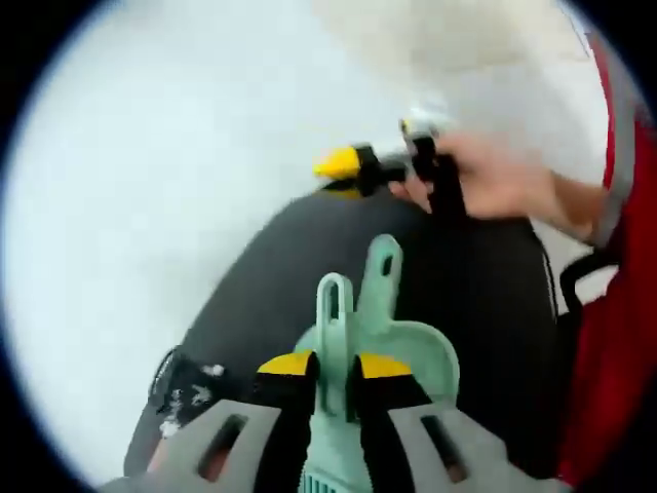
- How far would I have to move to get from the point at (515, 303) to the black tabletop at pixel (482, 308) in a straight line? Answer in a sentence.
- I'd say 3 centimetres.
- Estimate the distance from the camera to the point at (214, 112). Tell me briefly.
- Close to 54 centimetres.
- What's the camera depth reading for the black tabletop at pixel (482, 308)? Tell me briefly.
- 14 centimetres from the camera.
- ok so the point at (374, 96) and the point at (515, 303), which one is further away from the camera in this shot
Answer in a sentence.
- I think the point at (374, 96).
